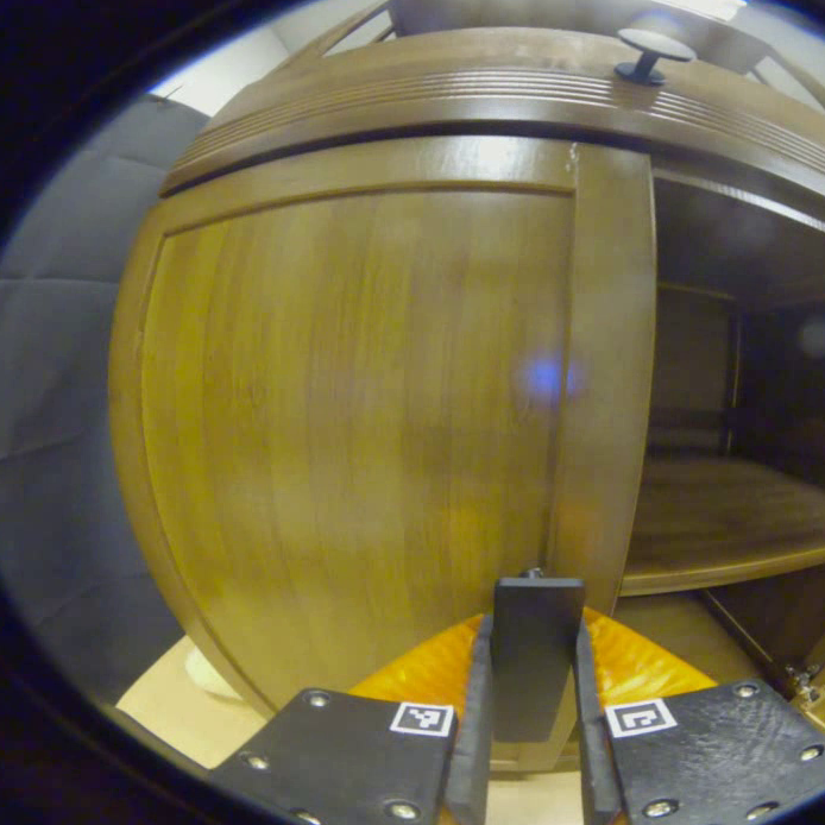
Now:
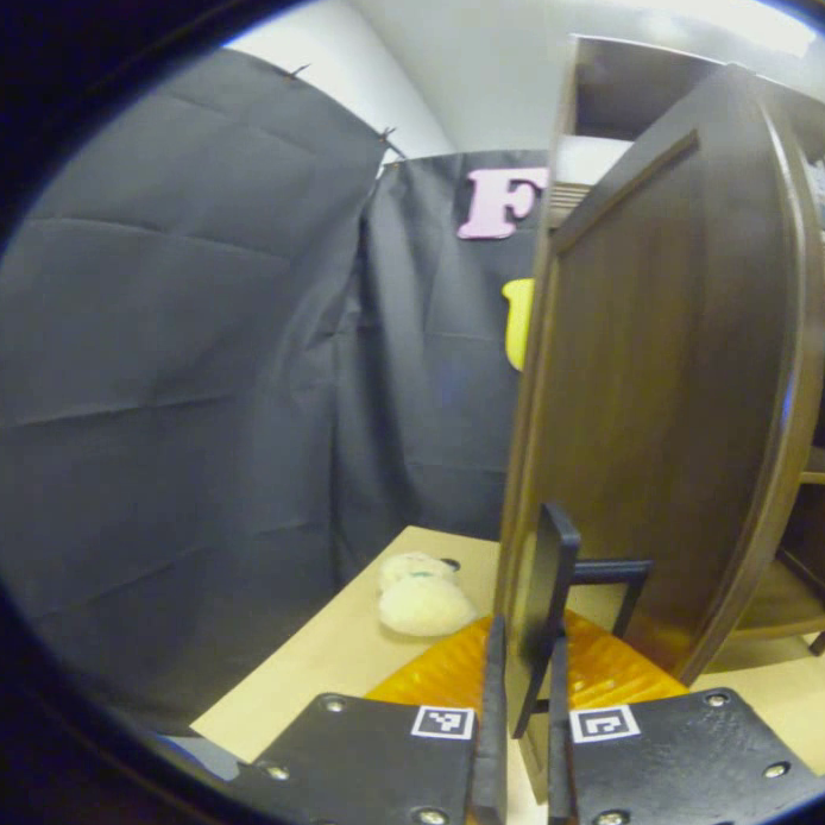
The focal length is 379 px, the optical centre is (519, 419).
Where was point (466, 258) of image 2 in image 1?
hidden
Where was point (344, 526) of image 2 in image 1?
hidden
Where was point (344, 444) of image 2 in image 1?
hidden
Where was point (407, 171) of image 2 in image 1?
hidden
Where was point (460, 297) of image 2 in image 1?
hidden
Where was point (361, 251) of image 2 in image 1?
hidden
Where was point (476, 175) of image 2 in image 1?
hidden
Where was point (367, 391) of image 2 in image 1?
hidden
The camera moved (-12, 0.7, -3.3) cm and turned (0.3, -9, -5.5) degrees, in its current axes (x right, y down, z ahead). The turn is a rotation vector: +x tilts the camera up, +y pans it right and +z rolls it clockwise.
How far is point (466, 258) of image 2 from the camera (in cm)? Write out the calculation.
In image 1: hidden, so can't triangulate
Estimated depth ~ 104.9 cm
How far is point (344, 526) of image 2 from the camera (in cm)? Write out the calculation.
In image 1: hidden, so can't triangulate
Estimated depth ~ 113.7 cm
